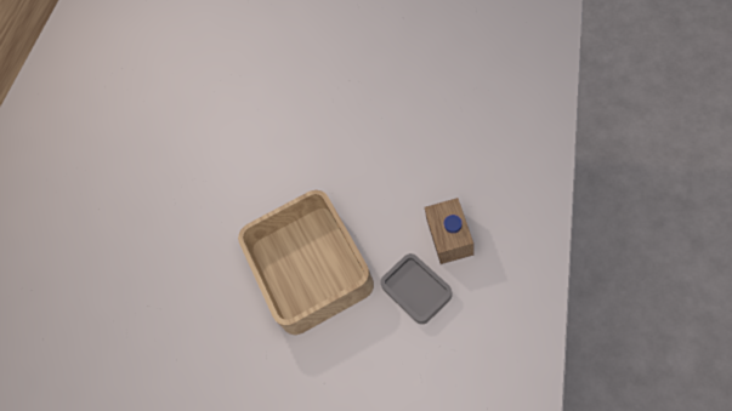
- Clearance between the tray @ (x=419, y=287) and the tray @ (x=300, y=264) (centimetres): 1.2
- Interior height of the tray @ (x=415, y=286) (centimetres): 0.9
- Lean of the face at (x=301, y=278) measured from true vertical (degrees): 90
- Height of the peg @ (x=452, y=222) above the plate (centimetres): 0.9
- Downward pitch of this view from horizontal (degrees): 61
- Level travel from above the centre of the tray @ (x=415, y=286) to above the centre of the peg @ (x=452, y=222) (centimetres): 9.7
